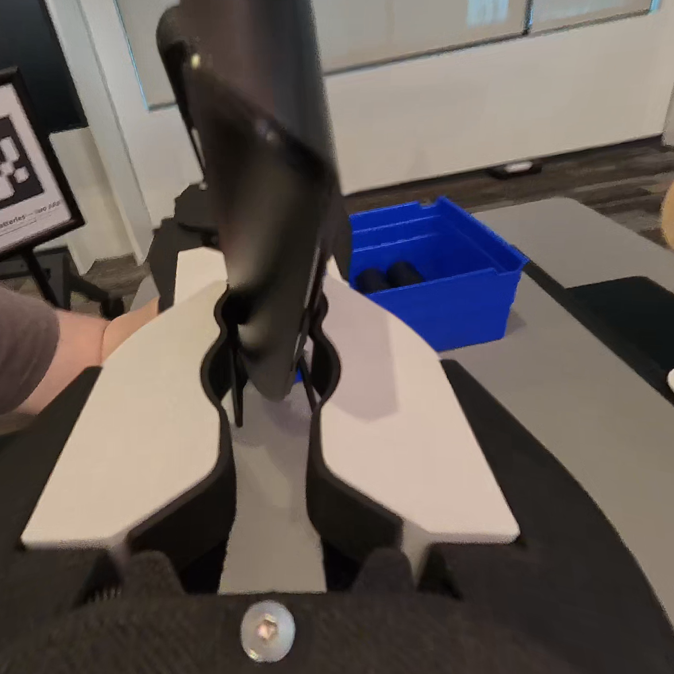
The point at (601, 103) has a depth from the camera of 3.00 metres.
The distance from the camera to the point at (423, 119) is 2.85 metres.
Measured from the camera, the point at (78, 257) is 2.51 metres away.
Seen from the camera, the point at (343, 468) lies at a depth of 0.08 metres.
